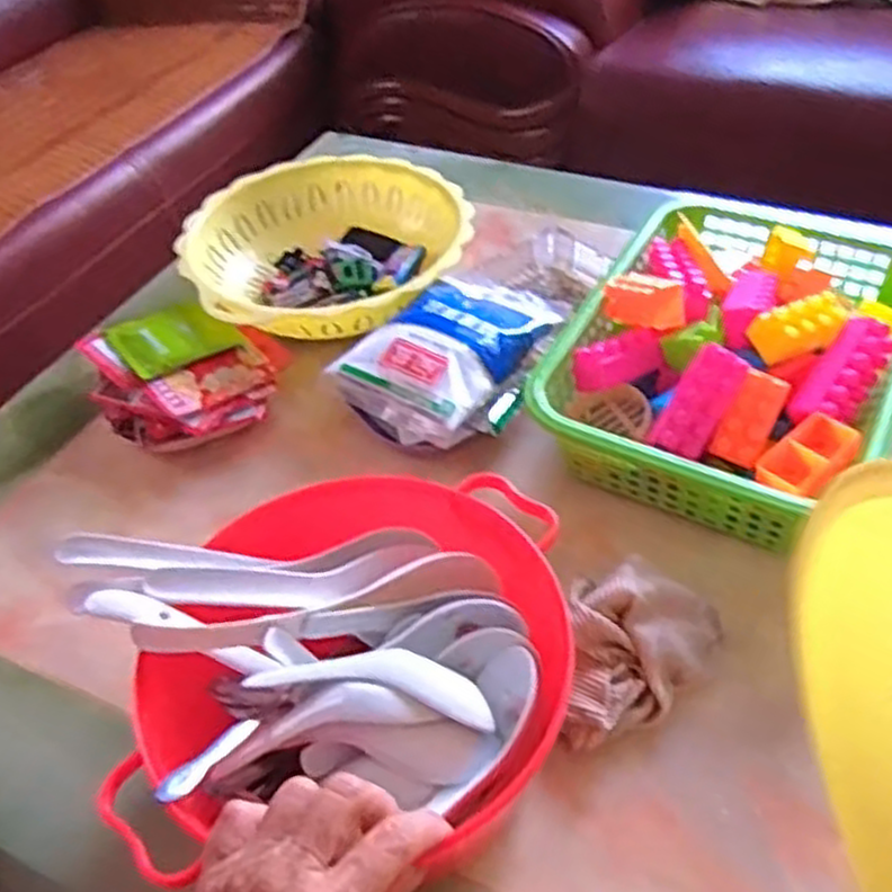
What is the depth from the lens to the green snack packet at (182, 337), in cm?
68.0
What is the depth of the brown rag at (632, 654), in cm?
49.0
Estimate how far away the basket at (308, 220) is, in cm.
77.7
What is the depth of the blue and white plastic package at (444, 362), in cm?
66.3
